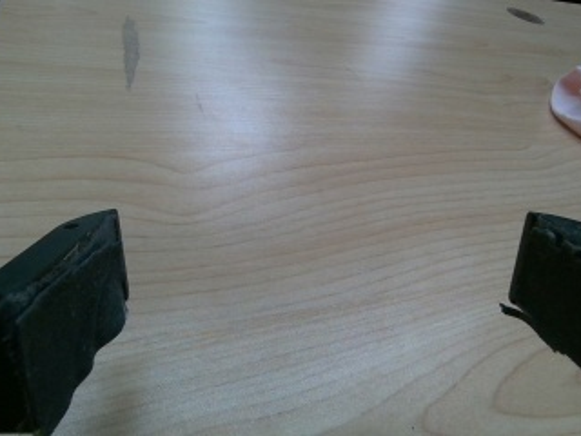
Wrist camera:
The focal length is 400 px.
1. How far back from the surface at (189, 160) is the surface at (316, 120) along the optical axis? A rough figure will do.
about 0.05 meters
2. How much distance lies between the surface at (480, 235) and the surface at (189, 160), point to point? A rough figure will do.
about 0.14 meters
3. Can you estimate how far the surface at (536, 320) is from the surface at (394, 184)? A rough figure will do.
about 0.12 meters
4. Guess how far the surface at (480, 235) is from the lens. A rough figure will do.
about 0.18 meters
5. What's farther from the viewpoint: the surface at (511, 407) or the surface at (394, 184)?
the surface at (394, 184)
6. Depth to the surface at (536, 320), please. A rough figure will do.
about 0.08 meters
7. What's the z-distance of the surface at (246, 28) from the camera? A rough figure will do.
about 0.28 meters
